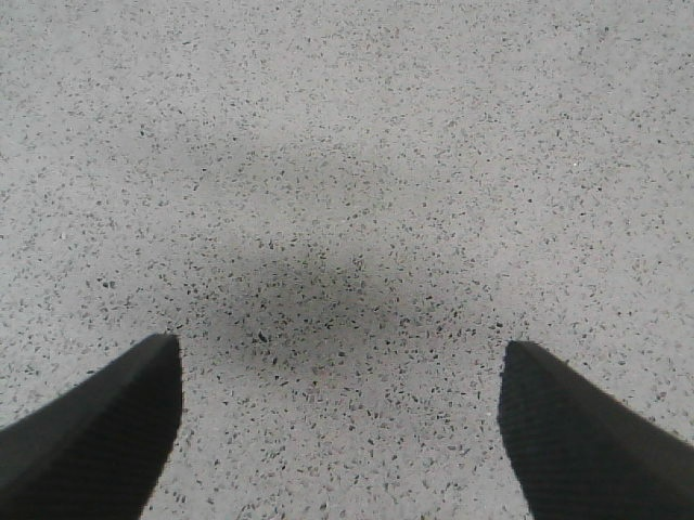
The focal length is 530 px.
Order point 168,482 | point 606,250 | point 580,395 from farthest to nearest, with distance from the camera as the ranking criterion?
point 606,250, point 168,482, point 580,395

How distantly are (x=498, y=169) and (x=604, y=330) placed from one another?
0.337 feet

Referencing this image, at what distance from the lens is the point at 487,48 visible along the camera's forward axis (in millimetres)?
341

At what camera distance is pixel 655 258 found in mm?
286

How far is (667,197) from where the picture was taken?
0.300m

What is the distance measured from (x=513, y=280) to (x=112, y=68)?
0.877ft

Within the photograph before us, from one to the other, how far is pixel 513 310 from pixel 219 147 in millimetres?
185

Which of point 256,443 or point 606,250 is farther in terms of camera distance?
point 606,250

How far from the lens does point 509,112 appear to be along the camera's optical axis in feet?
1.055

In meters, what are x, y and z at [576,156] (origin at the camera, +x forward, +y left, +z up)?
(0.310, -0.134, 0.053)

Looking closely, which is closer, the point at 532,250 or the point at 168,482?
the point at 168,482

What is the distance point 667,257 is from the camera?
286 millimetres

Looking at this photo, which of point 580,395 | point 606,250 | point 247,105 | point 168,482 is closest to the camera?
point 580,395

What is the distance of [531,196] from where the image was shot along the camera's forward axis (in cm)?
29.9

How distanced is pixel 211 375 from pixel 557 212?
0.663ft

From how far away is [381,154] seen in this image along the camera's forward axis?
12.16 inches

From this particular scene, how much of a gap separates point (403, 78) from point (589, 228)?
140 millimetres

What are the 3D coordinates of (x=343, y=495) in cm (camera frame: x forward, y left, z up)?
(23.9, 0.0, -11.0)

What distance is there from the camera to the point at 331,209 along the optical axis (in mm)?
294

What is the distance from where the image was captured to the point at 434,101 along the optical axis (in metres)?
0.324

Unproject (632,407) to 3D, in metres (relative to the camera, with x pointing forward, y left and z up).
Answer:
(0.255, -0.137, -0.076)

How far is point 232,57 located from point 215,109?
0.131ft
